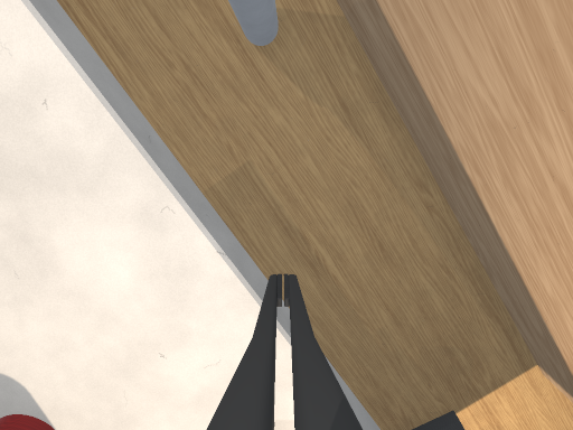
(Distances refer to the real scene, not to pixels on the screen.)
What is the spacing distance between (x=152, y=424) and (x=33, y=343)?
0.276 feet

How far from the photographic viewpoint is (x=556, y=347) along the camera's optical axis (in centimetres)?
74.8

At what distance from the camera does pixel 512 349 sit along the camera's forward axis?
972mm

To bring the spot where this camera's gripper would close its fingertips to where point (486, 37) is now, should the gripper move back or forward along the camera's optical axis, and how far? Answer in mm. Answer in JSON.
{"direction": "forward", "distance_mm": 218}

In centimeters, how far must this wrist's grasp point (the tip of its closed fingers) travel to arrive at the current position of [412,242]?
82.7

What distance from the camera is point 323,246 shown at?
2.931ft

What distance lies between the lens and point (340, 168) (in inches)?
32.71

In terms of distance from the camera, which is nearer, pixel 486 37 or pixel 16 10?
pixel 16 10

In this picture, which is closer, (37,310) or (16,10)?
(16,10)

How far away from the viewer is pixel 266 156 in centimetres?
82.7

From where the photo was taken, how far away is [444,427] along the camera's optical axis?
1.01 meters

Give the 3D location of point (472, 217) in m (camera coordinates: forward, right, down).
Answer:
(0.748, 0.474, 0.007)

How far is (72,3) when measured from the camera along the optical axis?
2.427ft

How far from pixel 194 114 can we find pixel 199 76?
98mm

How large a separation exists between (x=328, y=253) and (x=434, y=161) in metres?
0.39

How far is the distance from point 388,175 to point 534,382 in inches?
35.34

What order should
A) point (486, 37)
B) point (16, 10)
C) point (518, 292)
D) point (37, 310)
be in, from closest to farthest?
point (16, 10), point (37, 310), point (486, 37), point (518, 292)

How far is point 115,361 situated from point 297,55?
78.0cm

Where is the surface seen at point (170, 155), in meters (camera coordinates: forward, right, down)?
(0.161, -0.064, -0.033)

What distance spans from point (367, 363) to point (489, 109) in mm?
866

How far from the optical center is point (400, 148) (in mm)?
813

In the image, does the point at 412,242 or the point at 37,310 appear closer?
the point at 37,310

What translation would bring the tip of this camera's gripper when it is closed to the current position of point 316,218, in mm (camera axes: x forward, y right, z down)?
(720, 90, -20)

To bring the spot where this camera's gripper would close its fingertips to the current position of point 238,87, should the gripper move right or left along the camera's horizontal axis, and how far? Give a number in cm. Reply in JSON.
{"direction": "left", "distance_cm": 12.5}

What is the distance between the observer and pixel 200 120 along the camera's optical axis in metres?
0.81

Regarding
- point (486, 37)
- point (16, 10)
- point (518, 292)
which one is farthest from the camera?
point (518, 292)

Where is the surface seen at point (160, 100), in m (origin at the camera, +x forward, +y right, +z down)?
(0.795, -0.340, -0.310)
